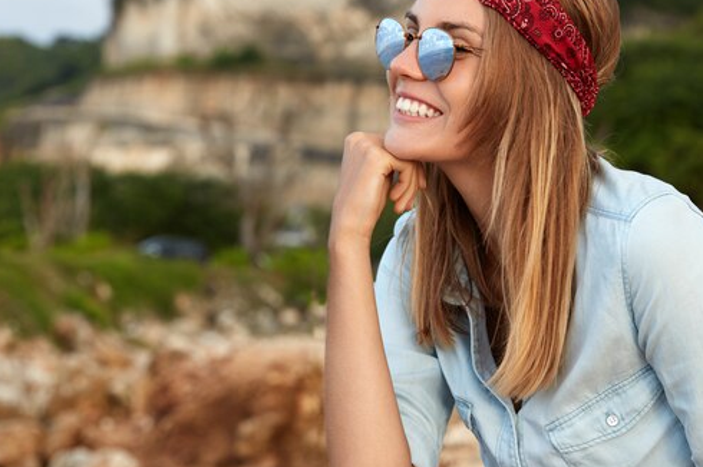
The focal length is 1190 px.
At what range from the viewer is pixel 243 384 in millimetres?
8071

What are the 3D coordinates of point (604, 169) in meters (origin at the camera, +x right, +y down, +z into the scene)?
(0.38, -0.10, 1.79)

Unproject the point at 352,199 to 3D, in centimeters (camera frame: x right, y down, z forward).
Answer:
(0, -6, 204)

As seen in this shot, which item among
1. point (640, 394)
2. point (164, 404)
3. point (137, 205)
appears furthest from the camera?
point (137, 205)

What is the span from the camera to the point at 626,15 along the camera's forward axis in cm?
3777

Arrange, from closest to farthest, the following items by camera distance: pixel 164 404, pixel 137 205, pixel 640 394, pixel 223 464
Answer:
pixel 640 394 → pixel 223 464 → pixel 164 404 → pixel 137 205

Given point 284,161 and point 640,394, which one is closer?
point 640,394

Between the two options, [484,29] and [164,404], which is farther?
[164,404]

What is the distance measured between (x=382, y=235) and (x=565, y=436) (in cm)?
126

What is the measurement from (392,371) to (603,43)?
0.66 metres

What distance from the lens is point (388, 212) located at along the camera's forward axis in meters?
3.90

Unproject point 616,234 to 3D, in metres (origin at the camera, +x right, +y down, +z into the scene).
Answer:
(0.37, 0.00, 1.66)

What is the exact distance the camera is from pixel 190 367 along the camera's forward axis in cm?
930

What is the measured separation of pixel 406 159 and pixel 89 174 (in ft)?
84.4

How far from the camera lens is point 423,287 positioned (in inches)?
79.0

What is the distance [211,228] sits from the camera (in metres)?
26.0

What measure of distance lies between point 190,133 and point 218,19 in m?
6.85

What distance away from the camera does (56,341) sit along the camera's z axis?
10.0 meters

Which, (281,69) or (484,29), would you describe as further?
(281,69)

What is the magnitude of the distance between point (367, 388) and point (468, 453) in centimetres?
256

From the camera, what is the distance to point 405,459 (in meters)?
1.96

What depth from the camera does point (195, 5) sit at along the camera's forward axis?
38.7 metres

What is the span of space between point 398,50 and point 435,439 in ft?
2.18
